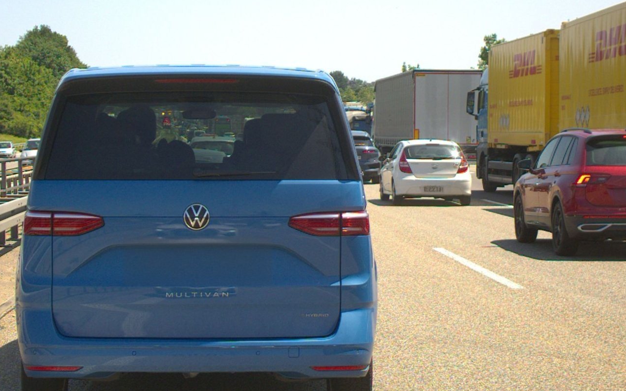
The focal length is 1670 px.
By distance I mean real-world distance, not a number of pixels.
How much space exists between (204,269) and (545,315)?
21.3 ft

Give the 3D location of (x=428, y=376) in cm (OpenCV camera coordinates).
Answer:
(73, 114, 1066)

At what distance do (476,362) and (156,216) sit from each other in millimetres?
3662

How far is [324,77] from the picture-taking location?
8676mm

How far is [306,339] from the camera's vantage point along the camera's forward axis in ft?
27.6

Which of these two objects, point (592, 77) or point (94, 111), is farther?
point (592, 77)

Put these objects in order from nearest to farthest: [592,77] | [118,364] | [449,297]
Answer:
1. [118,364]
2. [449,297]
3. [592,77]

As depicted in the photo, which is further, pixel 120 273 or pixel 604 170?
pixel 604 170

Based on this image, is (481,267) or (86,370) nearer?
(86,370)

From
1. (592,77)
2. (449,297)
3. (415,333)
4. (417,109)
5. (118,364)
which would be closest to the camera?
(118,364)

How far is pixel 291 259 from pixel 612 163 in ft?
42.4

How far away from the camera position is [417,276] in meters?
18.3

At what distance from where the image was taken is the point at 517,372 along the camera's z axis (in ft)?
35.9

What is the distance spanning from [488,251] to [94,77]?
1415cm

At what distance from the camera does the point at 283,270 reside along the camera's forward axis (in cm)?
841

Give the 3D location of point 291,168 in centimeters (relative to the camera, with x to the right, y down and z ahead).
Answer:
(-11, -13, 855)

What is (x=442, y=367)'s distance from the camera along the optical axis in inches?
439

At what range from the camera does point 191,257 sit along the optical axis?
8496 mm

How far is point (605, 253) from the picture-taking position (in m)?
22.1

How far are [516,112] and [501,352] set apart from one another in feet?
106

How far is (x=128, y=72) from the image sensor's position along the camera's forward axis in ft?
29.0

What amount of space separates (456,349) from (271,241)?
3925 millimetres

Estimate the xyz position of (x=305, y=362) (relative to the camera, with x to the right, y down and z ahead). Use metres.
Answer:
(-0.04, 0.82, 8.34)
